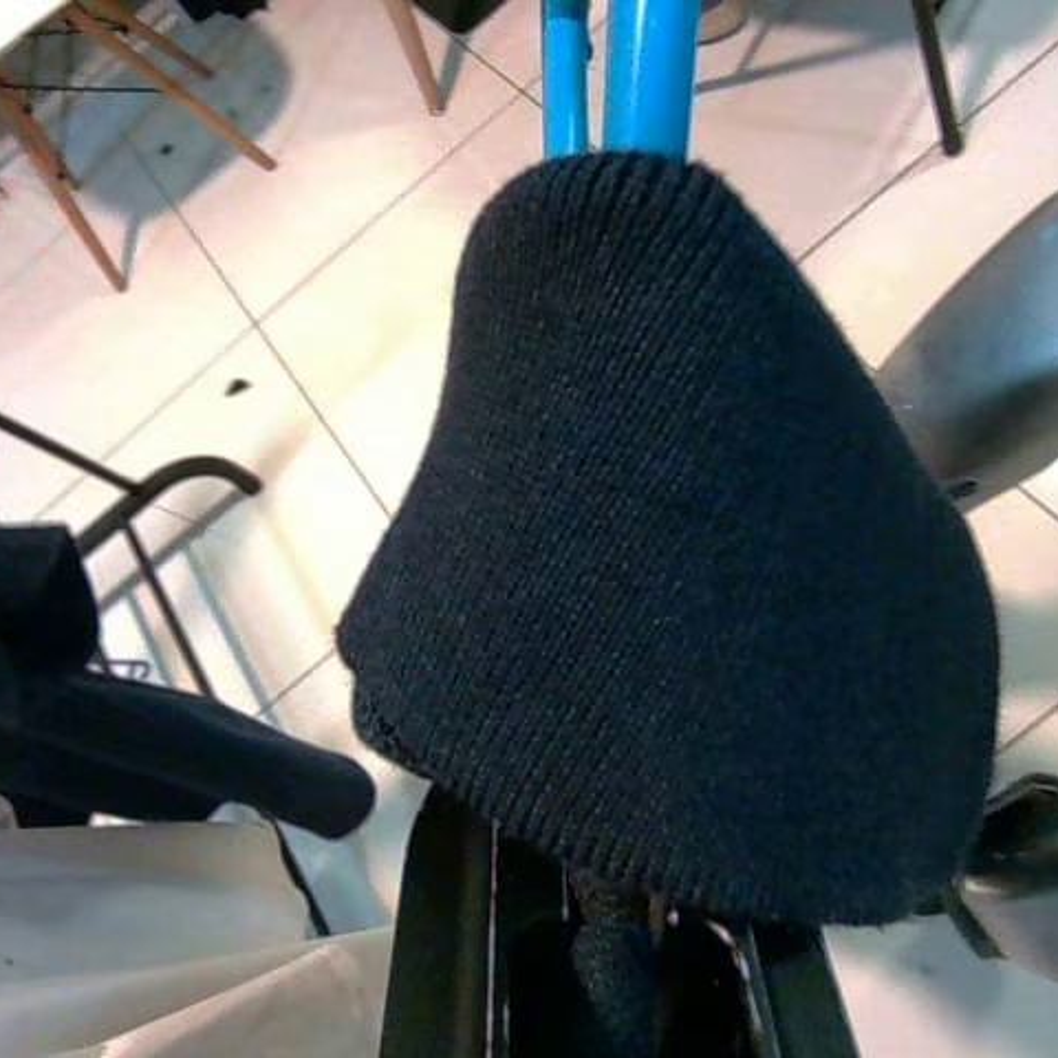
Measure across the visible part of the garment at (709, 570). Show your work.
Physical span ≈ 4.9 cm
Opposite edges: (605, 884), (806, 283)
Apparent span = √((806 - 605)² + (884 - 283)²) = 634 px
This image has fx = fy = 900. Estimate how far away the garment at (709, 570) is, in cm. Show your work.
Distance = focal length × physical span / apparent span = 900 × 4.9 / 634 = 7.0 cm
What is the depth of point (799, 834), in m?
0.065
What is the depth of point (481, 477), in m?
0.069
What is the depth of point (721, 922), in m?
0.067
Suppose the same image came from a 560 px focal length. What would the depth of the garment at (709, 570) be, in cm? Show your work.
Distance = focal length × physical span / apparent span = 560 × 4.9 / 634 = 4.3 cm
